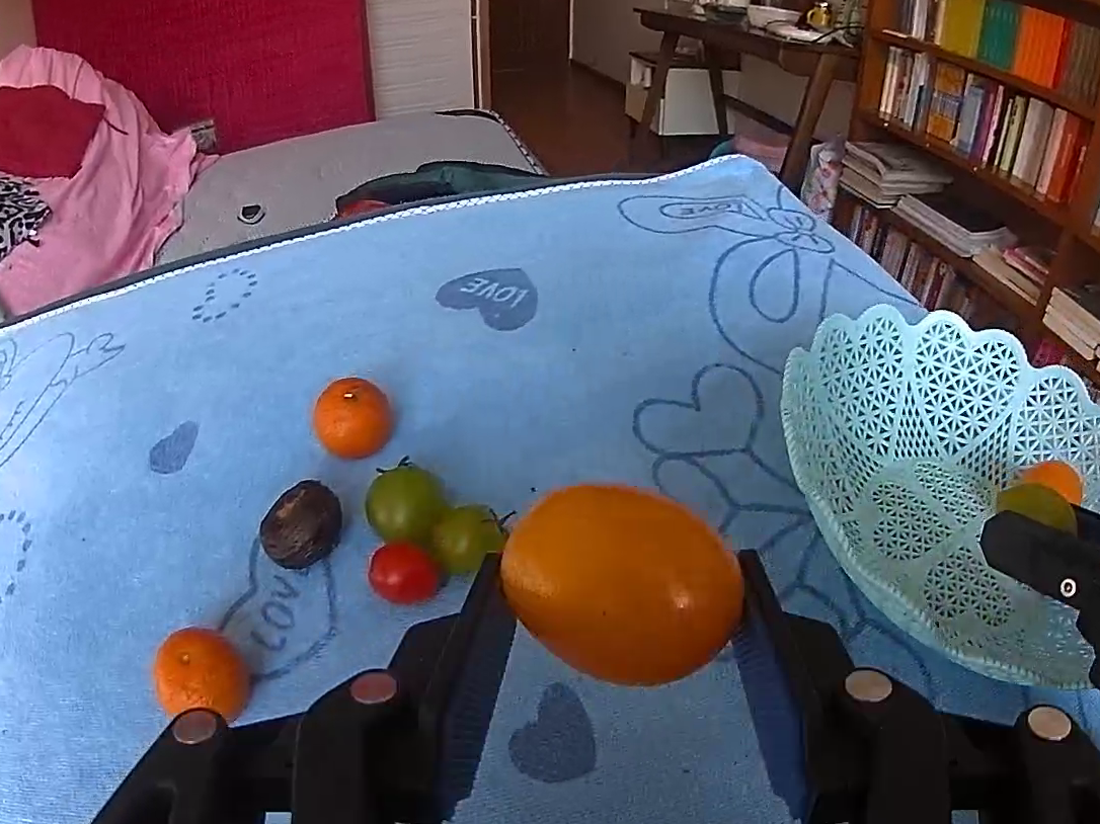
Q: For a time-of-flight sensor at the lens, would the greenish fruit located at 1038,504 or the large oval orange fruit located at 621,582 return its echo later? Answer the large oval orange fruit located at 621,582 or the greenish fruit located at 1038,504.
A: the greenish fruit
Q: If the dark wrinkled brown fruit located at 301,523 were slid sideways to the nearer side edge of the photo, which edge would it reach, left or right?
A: left
